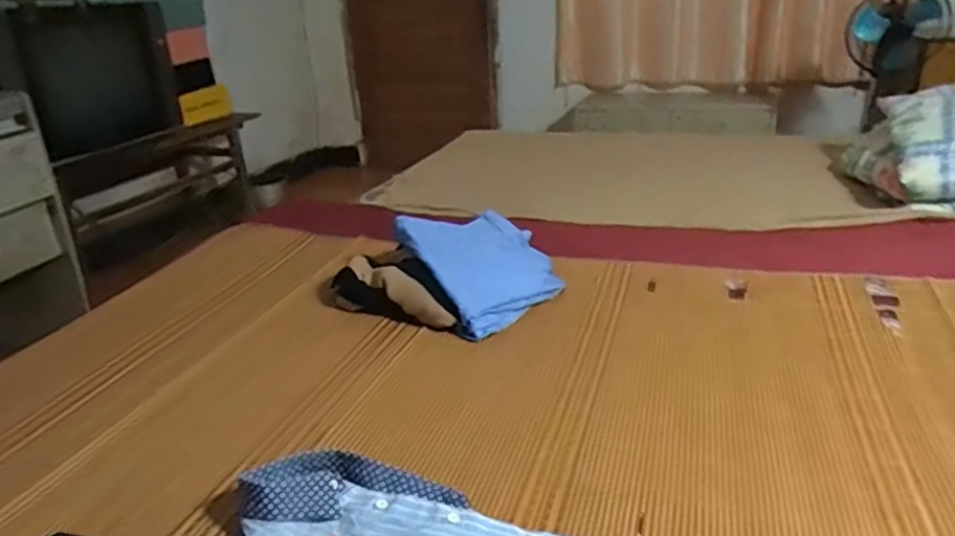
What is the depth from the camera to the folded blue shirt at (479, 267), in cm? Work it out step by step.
Opposite edges: (400, 215), (483, 339)
Real size parallel to the image plane ≈ 26.5 cm
Size in pixels = √((483 − 400)² + (339 − 215)²) = 149 px
Focal length ≈ 660 px
Depth = focal length × real size ÷ size in pixels = 660 × 26.5 ÷ 149 = 117.4 cm
